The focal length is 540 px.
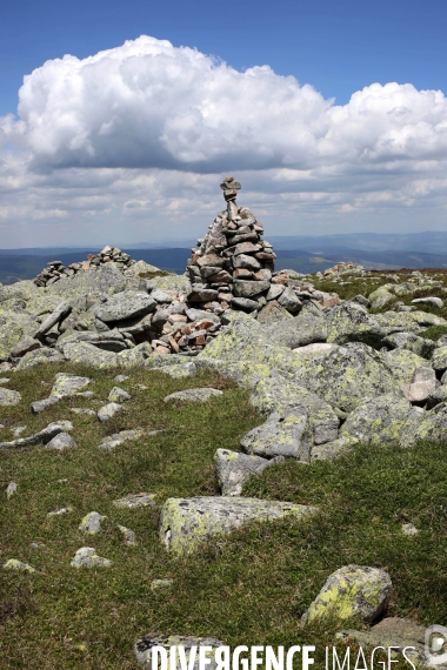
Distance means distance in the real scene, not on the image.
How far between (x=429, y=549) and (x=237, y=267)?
24497 mm

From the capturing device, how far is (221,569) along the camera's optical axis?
964 cm

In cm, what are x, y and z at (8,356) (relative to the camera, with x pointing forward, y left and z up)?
(2974, 1175, -119)

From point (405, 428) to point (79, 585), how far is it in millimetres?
9077

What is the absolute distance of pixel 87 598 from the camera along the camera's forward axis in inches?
357

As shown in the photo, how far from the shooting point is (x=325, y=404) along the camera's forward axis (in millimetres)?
16562

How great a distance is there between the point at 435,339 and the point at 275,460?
16.8 m

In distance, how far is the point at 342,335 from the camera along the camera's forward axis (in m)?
23.7

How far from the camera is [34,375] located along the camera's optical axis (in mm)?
23878

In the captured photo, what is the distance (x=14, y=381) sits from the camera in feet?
76.3

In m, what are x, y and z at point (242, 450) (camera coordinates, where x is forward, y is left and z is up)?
(14.35, -0.51, -3.05)

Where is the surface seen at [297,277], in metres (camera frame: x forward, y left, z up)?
(62.98, -8.53, 6.62)

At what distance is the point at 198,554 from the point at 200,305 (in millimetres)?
24243

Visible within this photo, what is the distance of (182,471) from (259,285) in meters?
19.4

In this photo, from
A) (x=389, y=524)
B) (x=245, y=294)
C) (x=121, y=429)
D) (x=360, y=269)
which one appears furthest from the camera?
(x=360, y=269)

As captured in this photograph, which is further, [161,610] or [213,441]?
[213,441]

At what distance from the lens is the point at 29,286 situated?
1758 inches

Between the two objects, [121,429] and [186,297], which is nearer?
[121,429]

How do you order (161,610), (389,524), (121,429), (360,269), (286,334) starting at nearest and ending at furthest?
(161,610) < (389,524) < (121,429) < (286,334) < (360,269)

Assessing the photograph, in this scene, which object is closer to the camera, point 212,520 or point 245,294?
point 212,520

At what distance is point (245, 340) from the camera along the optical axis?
23.1 m

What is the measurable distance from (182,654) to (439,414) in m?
9.05

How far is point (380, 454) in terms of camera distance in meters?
13.3
